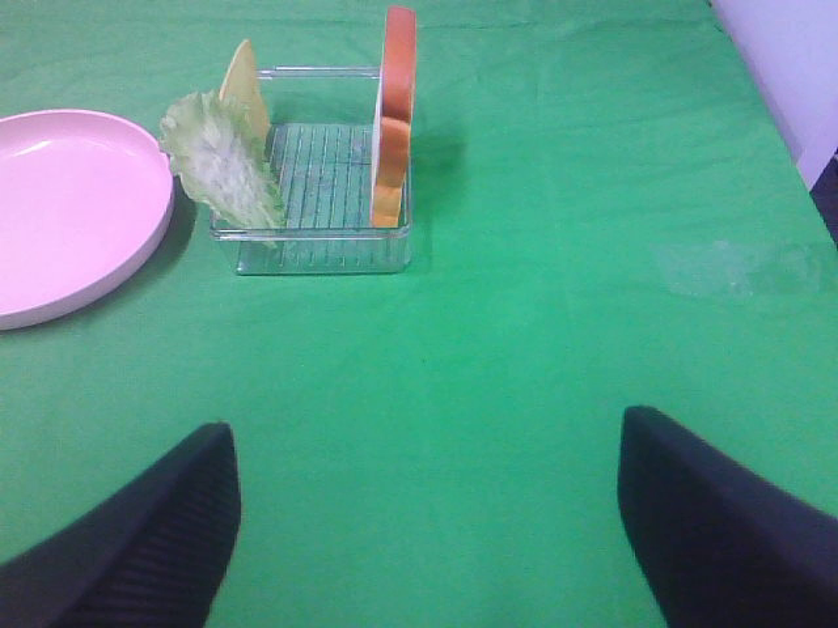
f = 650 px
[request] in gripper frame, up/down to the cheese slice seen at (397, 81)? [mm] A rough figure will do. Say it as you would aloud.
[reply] Up: forty-nine millimetres
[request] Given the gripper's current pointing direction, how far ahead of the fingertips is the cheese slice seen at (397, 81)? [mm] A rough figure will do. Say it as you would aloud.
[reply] Three hundred seventeen millimetres
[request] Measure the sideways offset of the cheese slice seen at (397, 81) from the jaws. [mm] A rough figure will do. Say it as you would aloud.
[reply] Left: seven millimetres
